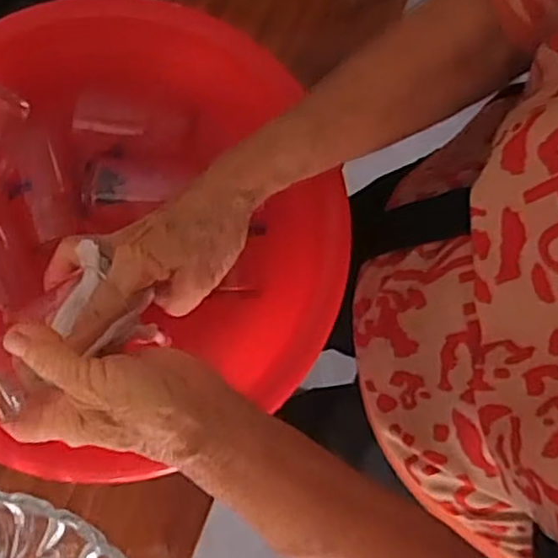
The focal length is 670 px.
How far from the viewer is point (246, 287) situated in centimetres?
47.2

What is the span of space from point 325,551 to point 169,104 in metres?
0.30

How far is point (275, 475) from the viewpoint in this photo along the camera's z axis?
0.32 meters

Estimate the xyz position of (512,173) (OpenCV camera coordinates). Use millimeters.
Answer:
(103, -51, 327)

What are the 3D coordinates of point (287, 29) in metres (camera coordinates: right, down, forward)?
(0.004, -0.213, 0.555)

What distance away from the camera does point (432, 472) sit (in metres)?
0.43

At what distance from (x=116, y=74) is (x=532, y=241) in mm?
284

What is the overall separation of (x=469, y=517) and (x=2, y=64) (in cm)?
40.6

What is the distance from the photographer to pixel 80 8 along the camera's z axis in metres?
0.42

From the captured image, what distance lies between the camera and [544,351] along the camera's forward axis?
1.109ft

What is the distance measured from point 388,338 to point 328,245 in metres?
0.07

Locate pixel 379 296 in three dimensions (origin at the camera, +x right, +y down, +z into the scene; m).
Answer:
(0.058, 0.008, 0.440)

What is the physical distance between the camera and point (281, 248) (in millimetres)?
451

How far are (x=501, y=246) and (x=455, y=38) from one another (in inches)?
4.58

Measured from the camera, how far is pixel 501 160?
0.33m

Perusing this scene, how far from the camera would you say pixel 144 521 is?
0.50 metres

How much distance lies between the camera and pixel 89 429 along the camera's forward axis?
1.083ft
